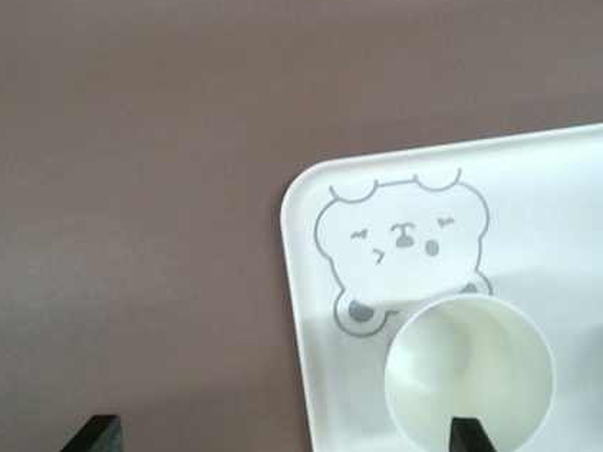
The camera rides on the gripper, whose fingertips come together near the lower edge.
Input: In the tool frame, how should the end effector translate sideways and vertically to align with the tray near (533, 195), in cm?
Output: 13.7 cm to the right; 7.2 cm up
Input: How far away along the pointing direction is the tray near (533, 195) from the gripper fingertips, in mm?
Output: 173 mm
